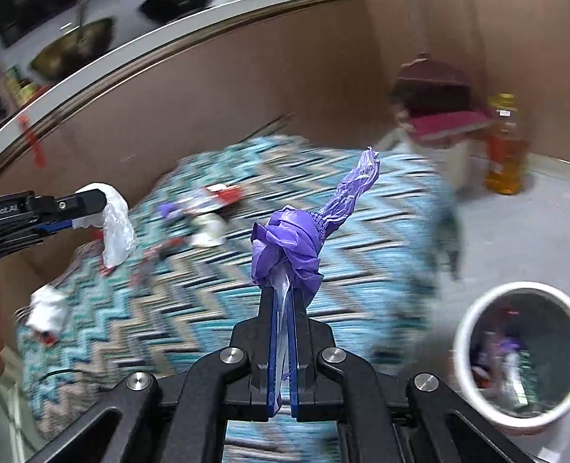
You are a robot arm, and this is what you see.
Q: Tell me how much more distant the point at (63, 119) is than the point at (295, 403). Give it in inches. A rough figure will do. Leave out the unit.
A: 16
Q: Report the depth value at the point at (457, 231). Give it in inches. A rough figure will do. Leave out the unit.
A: 16
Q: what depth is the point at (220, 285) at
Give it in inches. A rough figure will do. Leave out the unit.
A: 13
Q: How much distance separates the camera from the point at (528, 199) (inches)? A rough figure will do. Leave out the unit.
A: 31
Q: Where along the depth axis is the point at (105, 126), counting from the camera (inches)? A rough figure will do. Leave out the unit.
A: 22
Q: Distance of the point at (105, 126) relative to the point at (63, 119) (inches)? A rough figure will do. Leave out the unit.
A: 4
